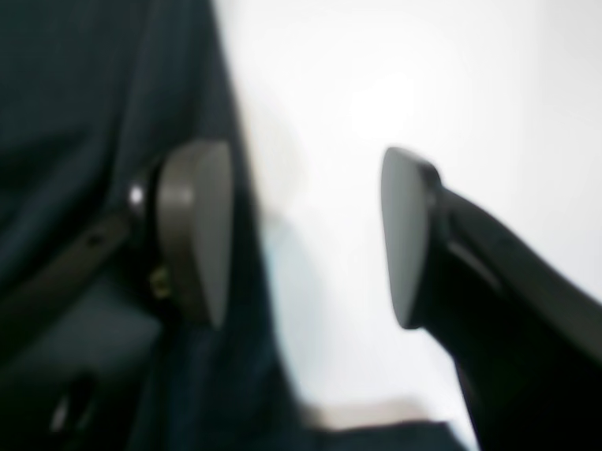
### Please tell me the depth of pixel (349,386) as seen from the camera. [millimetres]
131 millimetres.

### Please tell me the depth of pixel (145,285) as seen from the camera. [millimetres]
87 millimetres.

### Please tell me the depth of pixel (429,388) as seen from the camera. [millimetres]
136 millimetres.

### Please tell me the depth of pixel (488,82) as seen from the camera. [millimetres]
147 millimetres.

